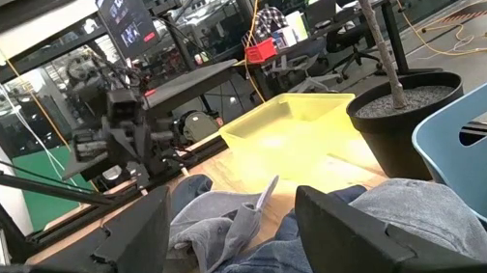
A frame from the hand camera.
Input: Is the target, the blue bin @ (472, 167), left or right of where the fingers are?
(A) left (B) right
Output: B
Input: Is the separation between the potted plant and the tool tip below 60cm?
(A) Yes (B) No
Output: A
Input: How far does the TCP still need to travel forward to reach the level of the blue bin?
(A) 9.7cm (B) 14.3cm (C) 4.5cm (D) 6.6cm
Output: B
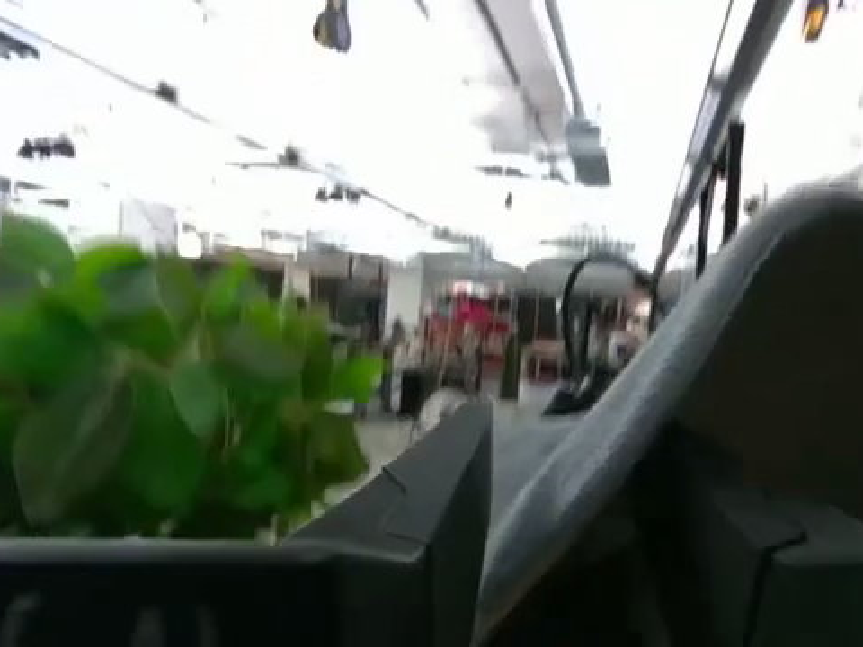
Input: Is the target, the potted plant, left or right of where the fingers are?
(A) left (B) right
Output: A
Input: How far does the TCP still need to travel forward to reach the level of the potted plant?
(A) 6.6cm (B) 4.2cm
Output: A
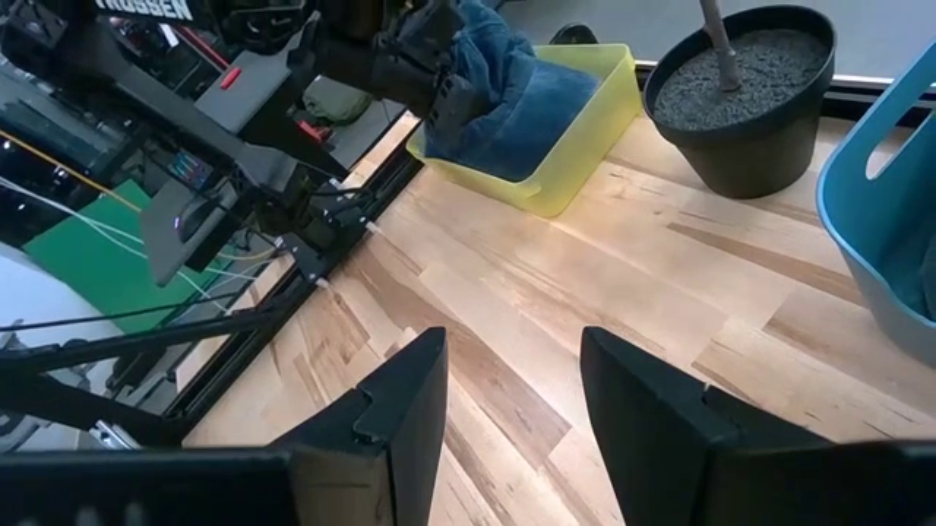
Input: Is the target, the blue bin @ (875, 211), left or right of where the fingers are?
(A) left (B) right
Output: B
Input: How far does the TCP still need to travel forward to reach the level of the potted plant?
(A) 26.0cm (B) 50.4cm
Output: A
